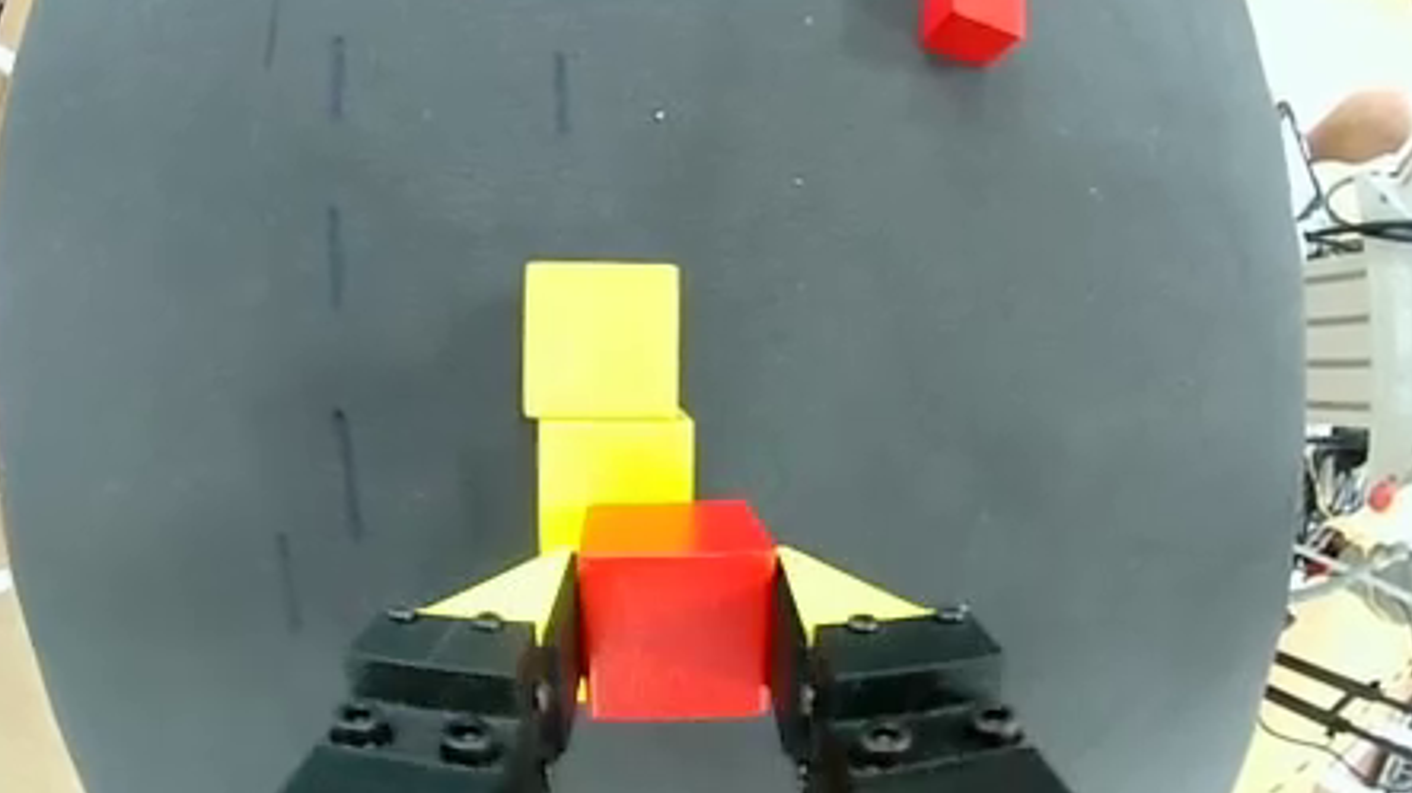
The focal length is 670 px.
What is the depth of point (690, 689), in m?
0.098
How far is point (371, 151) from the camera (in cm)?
21.6
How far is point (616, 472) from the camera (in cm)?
12.8
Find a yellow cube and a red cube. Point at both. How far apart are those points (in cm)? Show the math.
Yellow cube: pixel (597, 320), depth ~ 13.0 cm
Red cube: pixel (973, 17), depth ~ 20.5 cm
Gap across the image ~ 16.0 cm
Depth gap = 20.5 - 13.0 = 7.5 cm
Total distance = sqrt(gap across the image**2 + depth gap**2) = sqrt(16.0**2 + 7.5**2) = 17.7 cm
